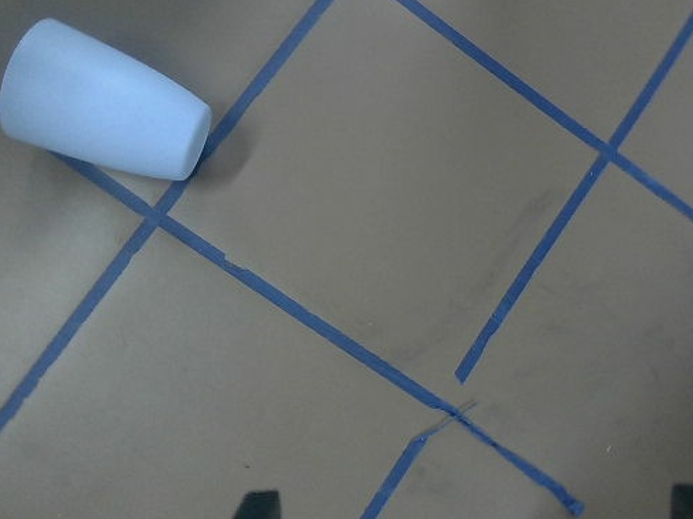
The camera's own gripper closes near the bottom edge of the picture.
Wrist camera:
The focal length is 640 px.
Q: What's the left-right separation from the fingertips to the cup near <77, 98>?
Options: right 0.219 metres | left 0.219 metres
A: left 0.219 metres
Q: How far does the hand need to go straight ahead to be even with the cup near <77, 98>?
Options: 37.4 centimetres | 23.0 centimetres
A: 23.0 centimetres
